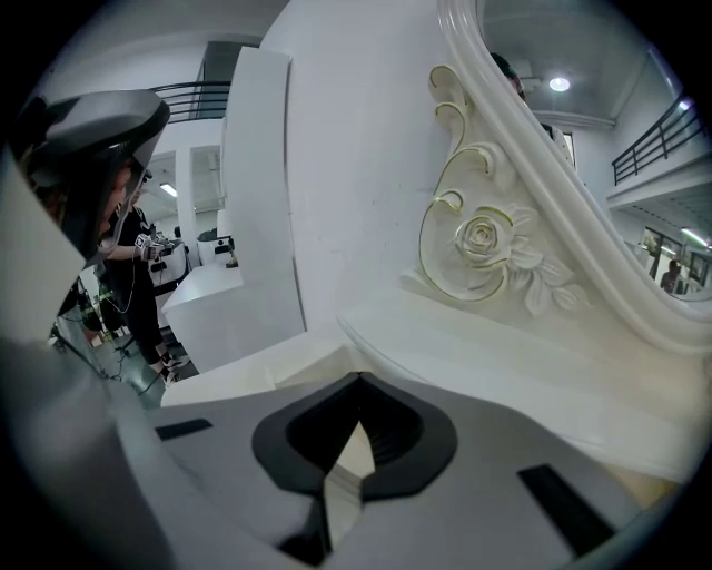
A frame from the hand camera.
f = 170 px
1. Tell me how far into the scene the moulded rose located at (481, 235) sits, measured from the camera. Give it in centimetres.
Maybe 14.9cm.
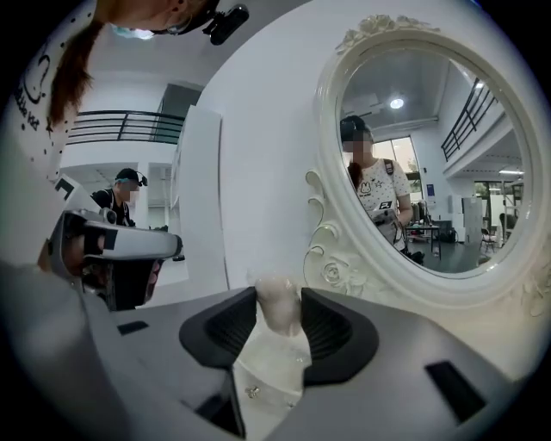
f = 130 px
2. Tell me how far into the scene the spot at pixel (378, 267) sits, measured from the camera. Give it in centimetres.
Maybe 19.3cm.
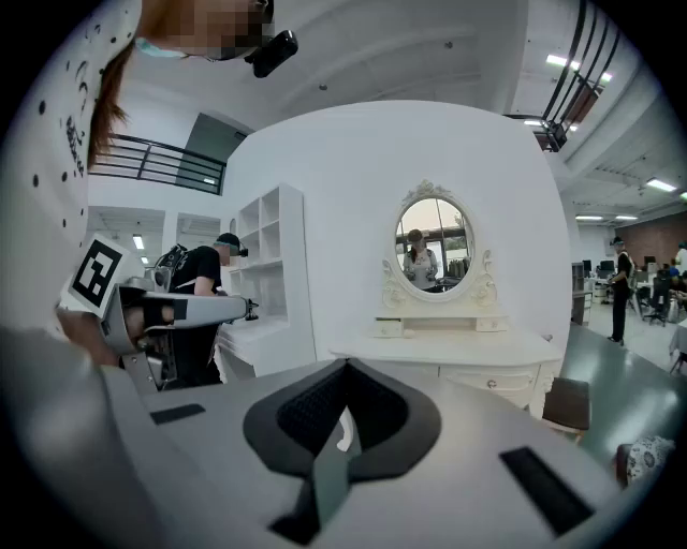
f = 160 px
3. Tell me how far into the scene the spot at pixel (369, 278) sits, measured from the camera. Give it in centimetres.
Maybe 110.5cm.
